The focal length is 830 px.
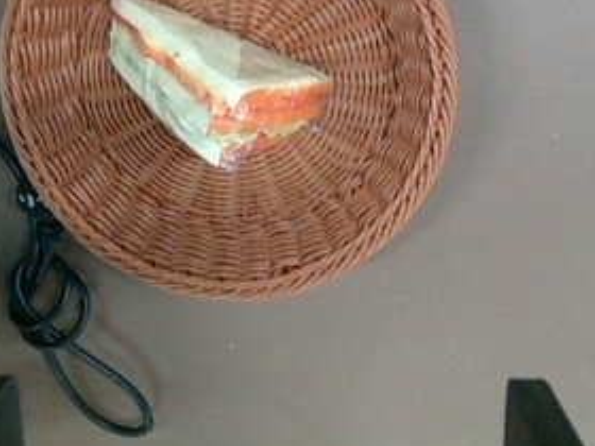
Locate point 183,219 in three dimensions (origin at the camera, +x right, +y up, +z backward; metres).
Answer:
(-0.080, 0.004, -0.594)

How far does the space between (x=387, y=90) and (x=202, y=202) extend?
15.4 cm

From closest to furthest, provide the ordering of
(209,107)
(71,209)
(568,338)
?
1. (209,107)
2. (71,209)
3. (568,338)

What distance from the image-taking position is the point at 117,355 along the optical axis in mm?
656

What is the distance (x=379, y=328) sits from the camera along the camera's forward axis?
2.066ft

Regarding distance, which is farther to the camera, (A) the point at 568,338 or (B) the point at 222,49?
(A) the point at 568,338

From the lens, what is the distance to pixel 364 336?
633 millimetres

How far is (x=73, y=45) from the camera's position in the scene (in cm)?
55.7

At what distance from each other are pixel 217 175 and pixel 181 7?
0.392ft

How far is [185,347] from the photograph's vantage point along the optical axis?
649 millimetres

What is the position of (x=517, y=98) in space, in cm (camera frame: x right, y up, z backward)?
(15.2, 8.6, -56.0)

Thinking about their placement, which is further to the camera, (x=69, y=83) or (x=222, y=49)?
(x=69, y=83)

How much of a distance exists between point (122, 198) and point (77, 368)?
0.517ft

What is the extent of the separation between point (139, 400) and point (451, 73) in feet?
1.16

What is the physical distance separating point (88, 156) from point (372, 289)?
22.7 cm

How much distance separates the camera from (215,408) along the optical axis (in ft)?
2.18

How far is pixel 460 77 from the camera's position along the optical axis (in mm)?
558

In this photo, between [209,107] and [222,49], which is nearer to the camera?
[209,107]

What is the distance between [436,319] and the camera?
624 millimetres

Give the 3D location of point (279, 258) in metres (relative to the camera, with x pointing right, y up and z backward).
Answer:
(-0.012, -0.023, -0.573)

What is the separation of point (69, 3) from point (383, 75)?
0.21 meters

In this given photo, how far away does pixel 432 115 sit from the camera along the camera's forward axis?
0.51 meters

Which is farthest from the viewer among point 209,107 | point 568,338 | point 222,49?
point 568,338
